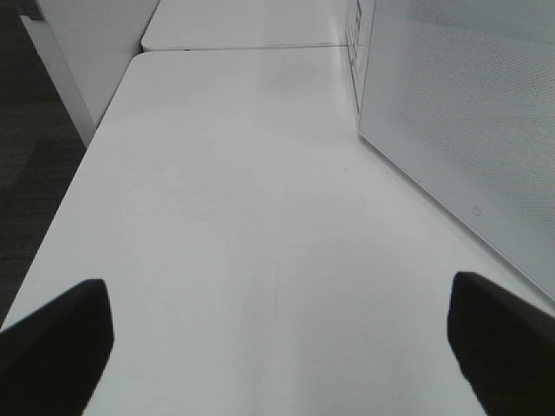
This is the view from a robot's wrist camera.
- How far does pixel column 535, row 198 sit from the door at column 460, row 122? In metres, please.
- approx. 0.088 m
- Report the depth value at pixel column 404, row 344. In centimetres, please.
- approx. 36.4 cm
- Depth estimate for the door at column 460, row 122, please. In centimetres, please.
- approx. 38.4 cm
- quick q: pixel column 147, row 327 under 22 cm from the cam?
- nope
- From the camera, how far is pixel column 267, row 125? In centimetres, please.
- approx. 58.0 cm
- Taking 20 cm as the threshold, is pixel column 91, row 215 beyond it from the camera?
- yep
